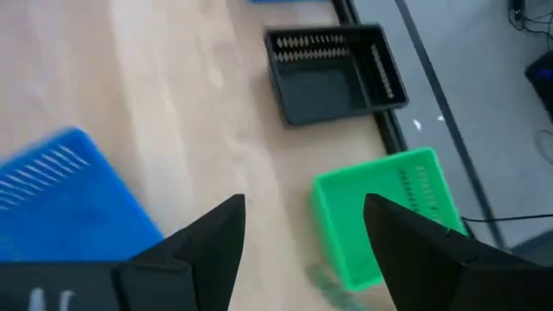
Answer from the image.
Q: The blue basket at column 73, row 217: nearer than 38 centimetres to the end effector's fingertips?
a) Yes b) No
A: a
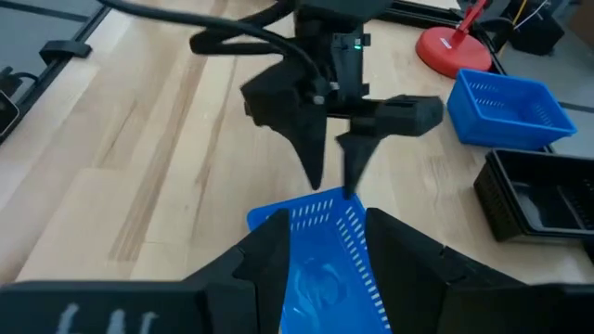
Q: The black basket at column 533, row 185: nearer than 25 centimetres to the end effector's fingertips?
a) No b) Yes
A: a
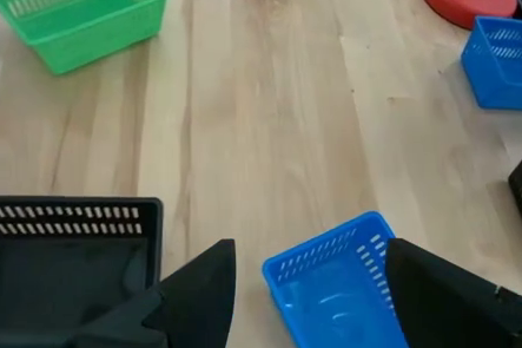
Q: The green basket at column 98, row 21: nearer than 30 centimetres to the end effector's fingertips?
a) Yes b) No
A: b
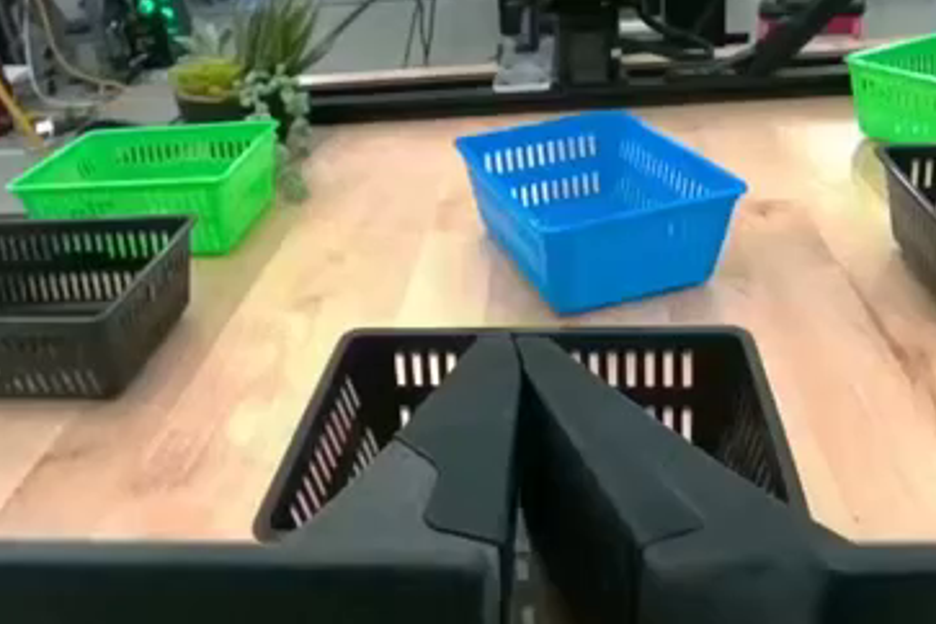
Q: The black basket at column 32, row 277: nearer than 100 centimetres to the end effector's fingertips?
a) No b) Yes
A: b
